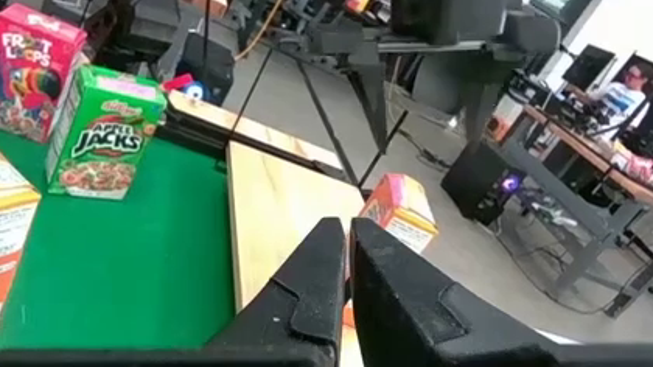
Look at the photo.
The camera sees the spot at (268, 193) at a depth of 0.584 m.
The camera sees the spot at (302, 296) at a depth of 0.072 m.
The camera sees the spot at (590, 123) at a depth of 3.535 m.
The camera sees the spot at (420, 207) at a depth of 0.419 m.
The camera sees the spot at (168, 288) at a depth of 0.444 m.
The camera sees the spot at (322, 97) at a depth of 4.283 m.
